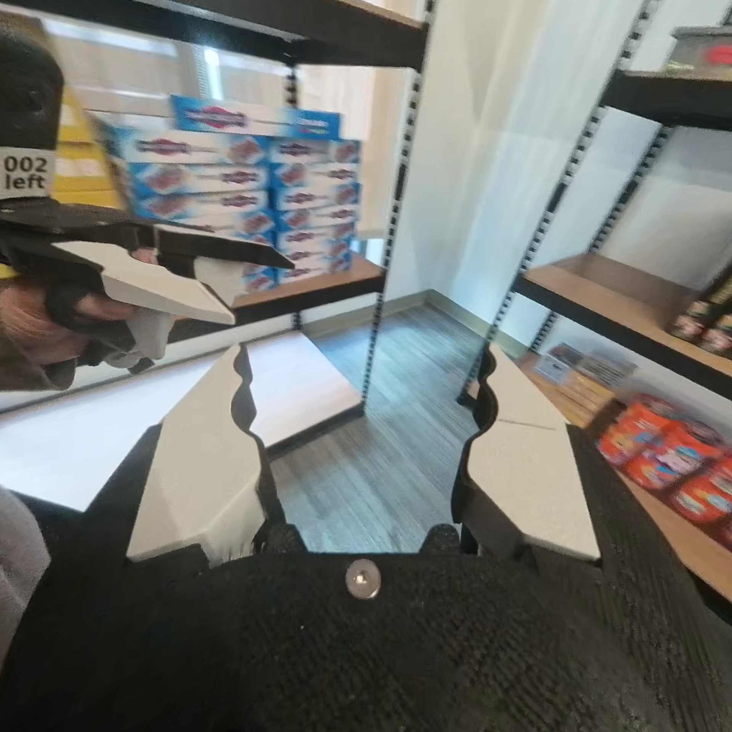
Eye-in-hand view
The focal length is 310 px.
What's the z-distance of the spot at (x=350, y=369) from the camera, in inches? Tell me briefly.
The spot at (x=350, y=369) appears at a camera distance of 62.9 inches.
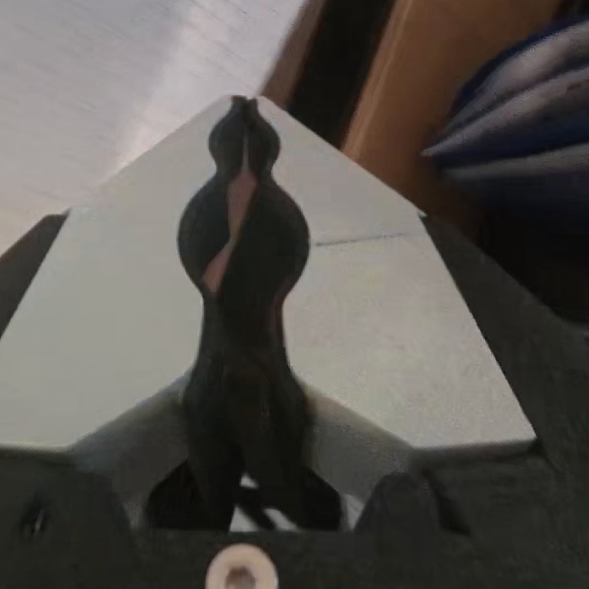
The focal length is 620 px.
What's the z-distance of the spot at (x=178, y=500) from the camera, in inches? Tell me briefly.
The spot at (x=178, y=500) appears at a camera distance of 6.9 inches.
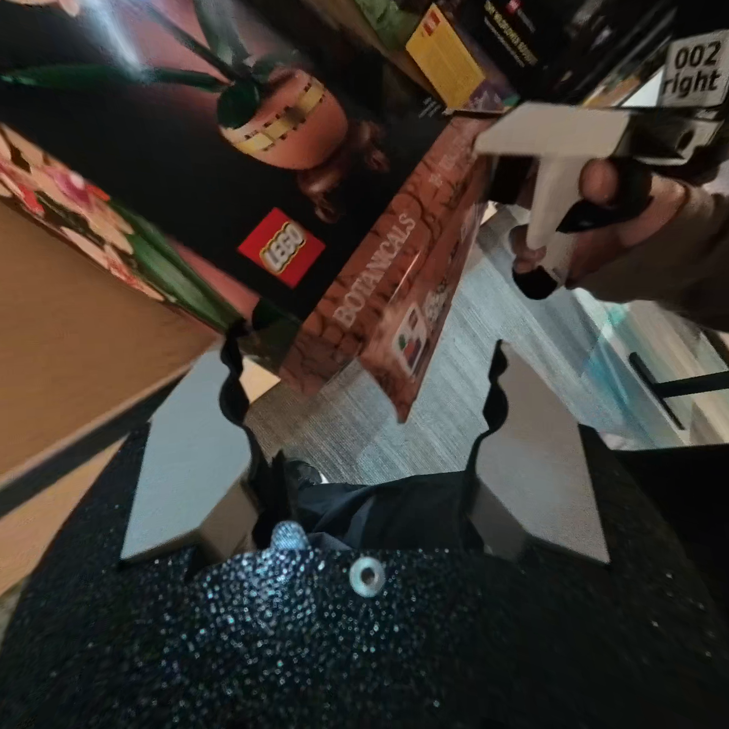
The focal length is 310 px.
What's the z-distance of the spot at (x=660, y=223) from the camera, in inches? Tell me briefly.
The spot at (x=660, y=223) appears at a camera distance of 7.5 inches.
